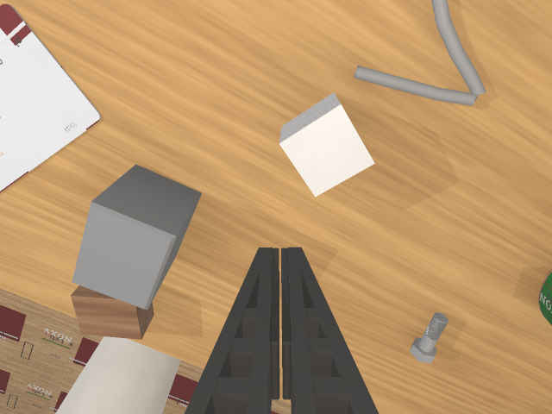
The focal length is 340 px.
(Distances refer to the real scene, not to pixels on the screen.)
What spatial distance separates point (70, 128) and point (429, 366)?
0.24 meters

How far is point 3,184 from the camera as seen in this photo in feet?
0.57

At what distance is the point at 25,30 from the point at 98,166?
0.06 m

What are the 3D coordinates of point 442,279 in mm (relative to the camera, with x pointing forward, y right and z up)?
(187, 91, -40)

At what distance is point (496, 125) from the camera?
14.8 centimetres

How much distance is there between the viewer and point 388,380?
0.23 metres

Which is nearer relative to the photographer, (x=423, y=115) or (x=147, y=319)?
(x=423, y=115)

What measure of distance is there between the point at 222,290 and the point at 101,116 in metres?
0.11

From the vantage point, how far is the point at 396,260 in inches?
7.21

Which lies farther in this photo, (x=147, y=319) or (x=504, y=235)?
(x=147, y=319)

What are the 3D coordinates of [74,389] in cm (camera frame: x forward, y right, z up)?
(31.2, -18.3, -16.6)

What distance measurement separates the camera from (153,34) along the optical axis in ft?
0.46

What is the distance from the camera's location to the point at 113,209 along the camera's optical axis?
130 mm

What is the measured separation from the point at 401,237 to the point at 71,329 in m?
1.53

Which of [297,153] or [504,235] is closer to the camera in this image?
[297,153]

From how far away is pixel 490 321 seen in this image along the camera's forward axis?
0.652 ft

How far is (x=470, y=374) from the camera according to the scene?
22.0 centimetres
